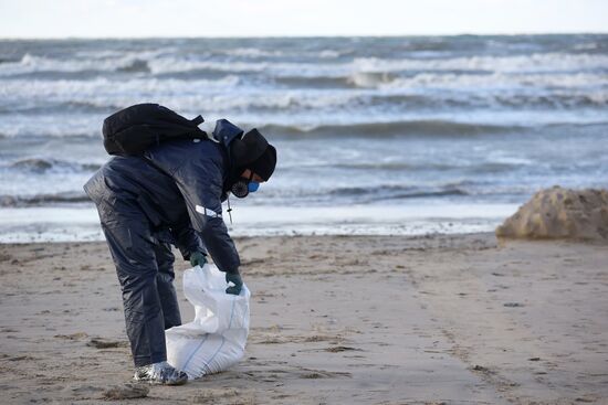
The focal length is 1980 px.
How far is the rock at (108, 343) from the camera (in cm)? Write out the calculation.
Edges: (87, 341), (125, 346)
Real span ≈ 21.2 cm
Apparent span = √((125 - 87)² + (346 - 341)²) = 38 px
Distance = focal length × real span / apparent span = 1980 × 21.2 / 38 = 1104.6 cm
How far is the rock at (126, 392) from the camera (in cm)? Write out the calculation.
Edges: (103, 393), (149, 390)
Real span ≈ 20.6 cm
Apparent span = √((149 - 103)² + (393 - 390)²) = 46 px
Distance = focal length × real span / apparent span = 1980 × 20.6 / 46 = 886.7 cm
